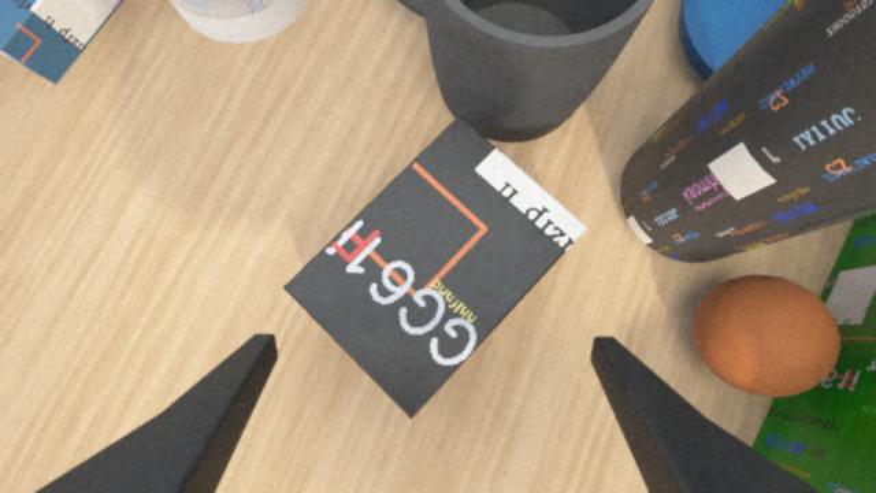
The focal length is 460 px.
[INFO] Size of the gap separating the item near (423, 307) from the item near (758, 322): 4.8 cm
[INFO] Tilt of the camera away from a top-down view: 12°
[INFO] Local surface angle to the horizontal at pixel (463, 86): 87°
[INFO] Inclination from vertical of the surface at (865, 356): 0°
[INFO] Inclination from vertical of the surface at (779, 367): 53°
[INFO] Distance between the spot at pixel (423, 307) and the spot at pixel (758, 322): 10.1 cm
